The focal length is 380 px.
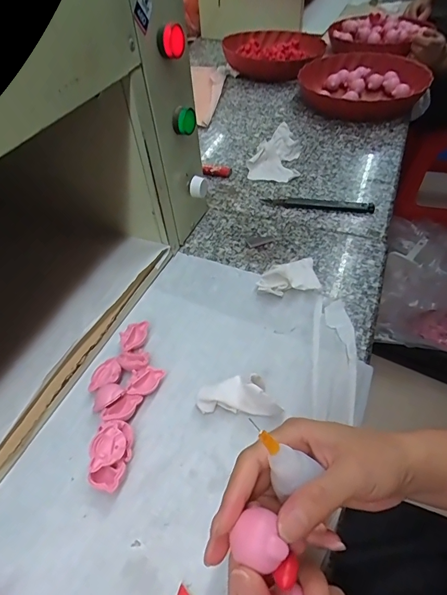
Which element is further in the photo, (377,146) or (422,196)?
(422,196)

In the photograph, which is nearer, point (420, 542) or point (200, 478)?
point (200, 478)

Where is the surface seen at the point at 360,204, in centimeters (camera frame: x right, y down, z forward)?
(19.6, -13.4, 54.2)

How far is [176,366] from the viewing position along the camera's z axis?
376 mm

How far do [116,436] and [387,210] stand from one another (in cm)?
45.8

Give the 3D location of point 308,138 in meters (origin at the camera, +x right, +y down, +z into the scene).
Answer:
(0.156, -0.291, 0.691)

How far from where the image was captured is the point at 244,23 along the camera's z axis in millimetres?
1082

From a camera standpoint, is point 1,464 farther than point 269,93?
No

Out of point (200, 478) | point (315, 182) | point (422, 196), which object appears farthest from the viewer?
point (422, 196)

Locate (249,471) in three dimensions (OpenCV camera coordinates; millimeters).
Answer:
(14, 97, 210)

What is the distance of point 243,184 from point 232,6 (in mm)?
787

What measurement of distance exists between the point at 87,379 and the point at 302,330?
0.22 m

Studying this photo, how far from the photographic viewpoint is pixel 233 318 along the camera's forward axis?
0.41 metres

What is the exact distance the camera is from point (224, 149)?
68.3 centimetres

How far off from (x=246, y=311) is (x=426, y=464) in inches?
8.96

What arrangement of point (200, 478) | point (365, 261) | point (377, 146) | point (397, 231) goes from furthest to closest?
point (397, 231) → point (377, 146) → point (365, 261) → point (200, 478)

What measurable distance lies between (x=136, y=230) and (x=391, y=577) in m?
0.44

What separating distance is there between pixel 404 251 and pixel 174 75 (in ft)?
3.97

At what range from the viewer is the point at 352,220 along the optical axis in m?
0.52

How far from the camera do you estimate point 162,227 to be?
0.45m

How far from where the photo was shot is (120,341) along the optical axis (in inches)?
15.29

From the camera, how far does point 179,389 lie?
14.16 inches

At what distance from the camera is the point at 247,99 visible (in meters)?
0.83
